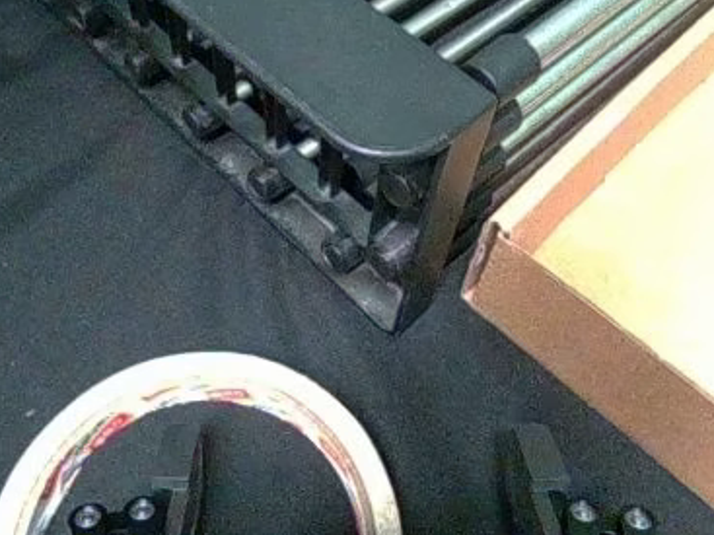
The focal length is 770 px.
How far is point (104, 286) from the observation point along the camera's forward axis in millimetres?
215

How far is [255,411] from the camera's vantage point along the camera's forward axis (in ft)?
0.650

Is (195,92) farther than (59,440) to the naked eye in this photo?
Yes

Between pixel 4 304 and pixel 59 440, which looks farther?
pixel 4 304

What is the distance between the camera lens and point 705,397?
0.170 metres

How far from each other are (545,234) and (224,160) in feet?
0.327

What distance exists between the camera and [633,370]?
18.2cm

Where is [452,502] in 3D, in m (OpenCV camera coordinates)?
(0.023, 0.057, 0.190)

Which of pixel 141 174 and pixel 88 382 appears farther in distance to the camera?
pixel 141 174

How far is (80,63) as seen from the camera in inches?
10.32

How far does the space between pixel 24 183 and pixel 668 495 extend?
0.661 ft

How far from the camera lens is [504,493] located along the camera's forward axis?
19.2 centimetres

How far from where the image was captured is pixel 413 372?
207 millimetres

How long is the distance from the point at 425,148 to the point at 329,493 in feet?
0.313

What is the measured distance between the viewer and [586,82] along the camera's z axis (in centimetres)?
20.2

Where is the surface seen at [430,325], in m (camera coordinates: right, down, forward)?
(0.020, 0.016, 0.215)

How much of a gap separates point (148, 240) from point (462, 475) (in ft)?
0.362
